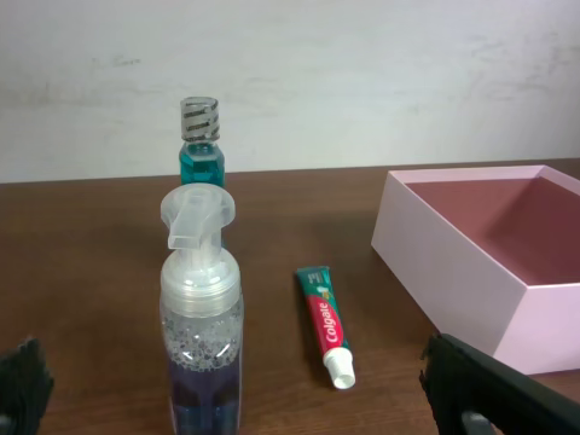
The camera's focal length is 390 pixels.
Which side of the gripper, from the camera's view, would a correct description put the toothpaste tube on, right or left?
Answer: right
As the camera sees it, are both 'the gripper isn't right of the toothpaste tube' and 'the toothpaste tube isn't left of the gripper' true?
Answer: yes
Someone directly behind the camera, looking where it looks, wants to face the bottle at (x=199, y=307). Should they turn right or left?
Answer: left
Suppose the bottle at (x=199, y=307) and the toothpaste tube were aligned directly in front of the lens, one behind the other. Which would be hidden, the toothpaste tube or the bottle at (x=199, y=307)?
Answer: the toothpaste tube
